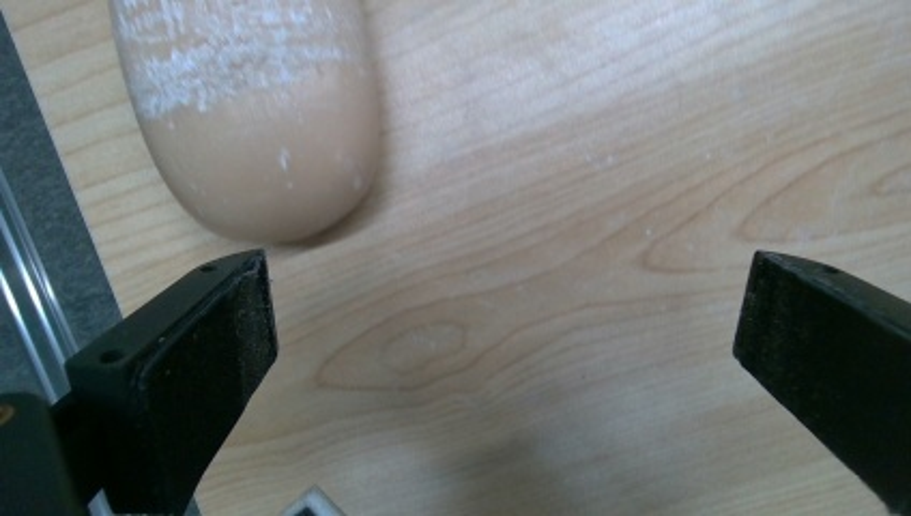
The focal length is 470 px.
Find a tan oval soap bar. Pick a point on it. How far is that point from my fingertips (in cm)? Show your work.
Where the fingertips would meet: pixel (497, 266), depth ≈ 11.2 cm
Tan oval soap bar: pixel (248, 69), depth ≈ 10.0 cm
Ahead = object depth − fingertip depth = 10.0 − 11.2 = -1.2 cm
Right of the fingertips ≈ -5.4 cm
Down from the fingertips ≈ -4.2 cm
Distance = √(ahead² + right² + down²) = √((-1.2)² + (-5.4)² + (-4.2)²) = 6.9 cm
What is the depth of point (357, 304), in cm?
13.2
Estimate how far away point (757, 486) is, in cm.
13.6
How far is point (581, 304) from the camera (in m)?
0.131
